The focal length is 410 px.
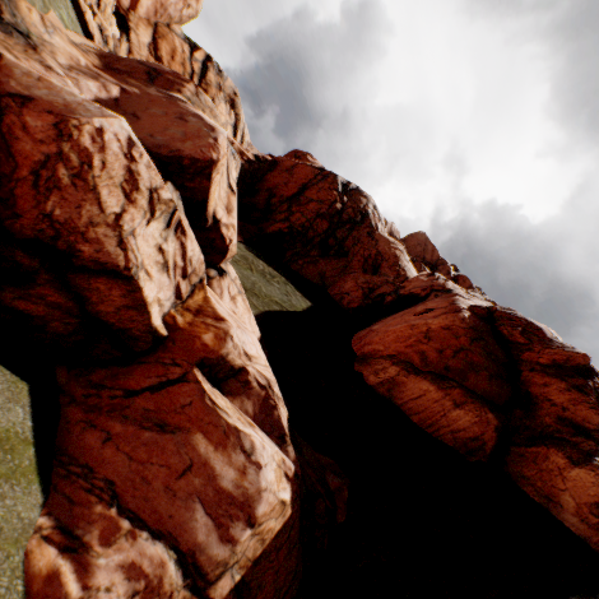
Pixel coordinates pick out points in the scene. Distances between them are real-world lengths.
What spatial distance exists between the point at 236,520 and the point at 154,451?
228cm

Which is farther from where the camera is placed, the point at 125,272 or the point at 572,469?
the point at 572,469

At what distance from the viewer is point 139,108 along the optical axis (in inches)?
522

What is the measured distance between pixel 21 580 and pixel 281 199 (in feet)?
108

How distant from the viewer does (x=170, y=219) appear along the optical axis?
37.0 ft

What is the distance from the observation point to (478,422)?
18085 millimetres

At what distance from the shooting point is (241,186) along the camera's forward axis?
36.5 meters

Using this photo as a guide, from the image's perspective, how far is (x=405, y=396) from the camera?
1918 centimetres

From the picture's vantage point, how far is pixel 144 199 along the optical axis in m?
10.3

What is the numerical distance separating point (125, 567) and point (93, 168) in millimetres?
7939

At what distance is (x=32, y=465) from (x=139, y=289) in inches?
163

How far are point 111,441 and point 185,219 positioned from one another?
22.0 feet

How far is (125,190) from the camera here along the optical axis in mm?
9899

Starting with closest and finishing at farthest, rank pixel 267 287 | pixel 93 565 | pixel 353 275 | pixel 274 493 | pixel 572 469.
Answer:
pixel 93 565 < pixel 274 493 < pixel 572 469 < pixel 267 287 < pixel 353 275

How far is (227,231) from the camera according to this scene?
14989 mm

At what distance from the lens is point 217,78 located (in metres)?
58.3

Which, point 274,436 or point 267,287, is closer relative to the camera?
point 274,436

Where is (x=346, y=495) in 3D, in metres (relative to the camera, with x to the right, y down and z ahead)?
(1.64, 6.69, 13.73)

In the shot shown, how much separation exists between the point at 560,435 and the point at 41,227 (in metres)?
20.8

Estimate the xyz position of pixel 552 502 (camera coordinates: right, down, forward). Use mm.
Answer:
(10524, 8425, 16124)

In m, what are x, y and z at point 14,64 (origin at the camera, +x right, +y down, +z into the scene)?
(-6.09, -5.06, 9.27)

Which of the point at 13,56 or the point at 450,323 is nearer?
the point at 13,56

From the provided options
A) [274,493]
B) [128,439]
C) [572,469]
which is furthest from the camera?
[572,469]
